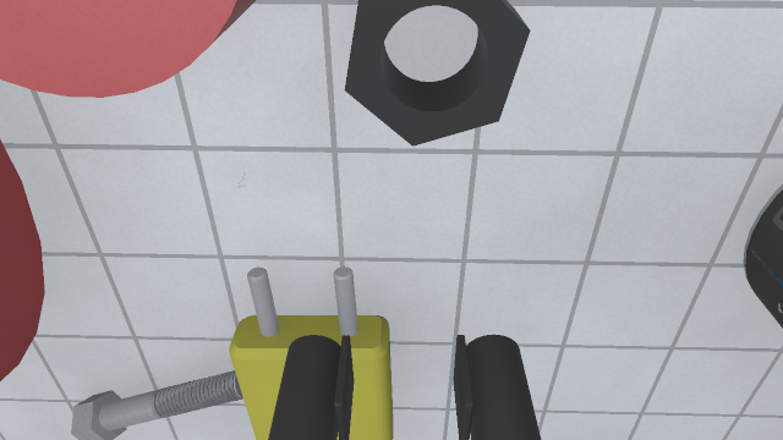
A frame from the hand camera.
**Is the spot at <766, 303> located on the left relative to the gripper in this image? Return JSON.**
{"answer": false}

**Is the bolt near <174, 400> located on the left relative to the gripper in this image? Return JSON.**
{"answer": true}

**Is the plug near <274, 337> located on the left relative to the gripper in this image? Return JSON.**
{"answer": true}

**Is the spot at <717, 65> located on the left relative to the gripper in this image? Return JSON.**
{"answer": false}

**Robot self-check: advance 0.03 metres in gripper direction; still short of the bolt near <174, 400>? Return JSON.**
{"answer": false}

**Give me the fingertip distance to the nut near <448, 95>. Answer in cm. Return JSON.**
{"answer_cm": 5.5}

